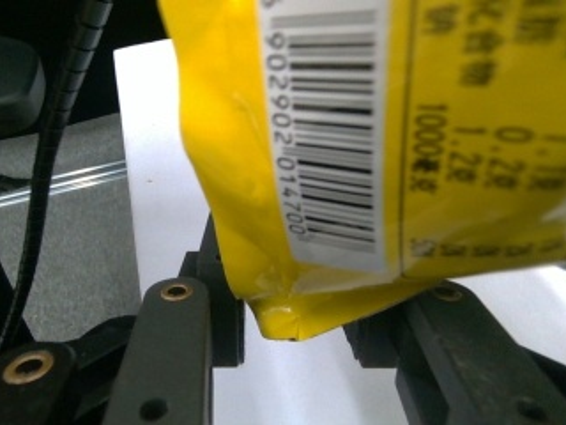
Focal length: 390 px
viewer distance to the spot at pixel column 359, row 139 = 47 mm
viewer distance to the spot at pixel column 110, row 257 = 968 mm
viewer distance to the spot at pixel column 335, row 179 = 51 mm
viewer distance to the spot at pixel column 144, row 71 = 298 mm
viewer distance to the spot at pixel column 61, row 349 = 59 mm
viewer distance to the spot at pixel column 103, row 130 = 1254 mm
